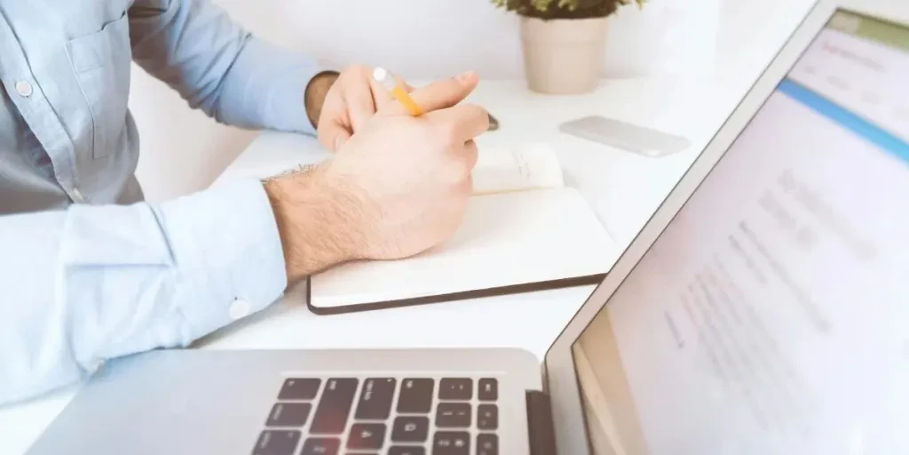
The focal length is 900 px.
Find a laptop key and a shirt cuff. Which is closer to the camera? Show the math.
Laptop key: pixel (334, 406), depth ≈ 46.2 cm
Shirt cuff: pixel (225, 255), depth ≈ 54.8 cm
Depths: 46.2 < 54.8
Closer: laptop key
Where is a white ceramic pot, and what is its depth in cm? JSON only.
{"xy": [563, 53], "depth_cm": 101.9}
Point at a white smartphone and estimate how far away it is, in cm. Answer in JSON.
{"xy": [626, 136], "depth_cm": 86.1}
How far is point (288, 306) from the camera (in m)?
0.581
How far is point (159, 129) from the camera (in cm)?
120.8
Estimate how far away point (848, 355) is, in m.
0.326
